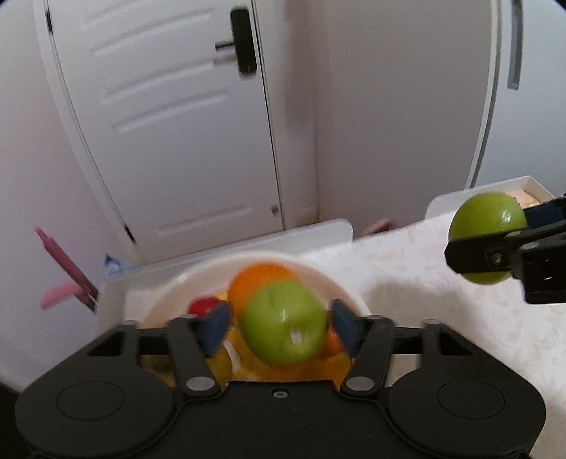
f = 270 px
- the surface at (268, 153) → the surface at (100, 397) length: 114.2 cm.
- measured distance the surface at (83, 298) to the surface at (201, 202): 86.3 cm.
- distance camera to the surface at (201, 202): 118.4 cm.
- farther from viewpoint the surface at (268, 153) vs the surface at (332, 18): The surface at (268, 153).
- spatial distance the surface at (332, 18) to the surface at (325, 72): 21.8 cm.
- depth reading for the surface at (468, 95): 32.4 cm.
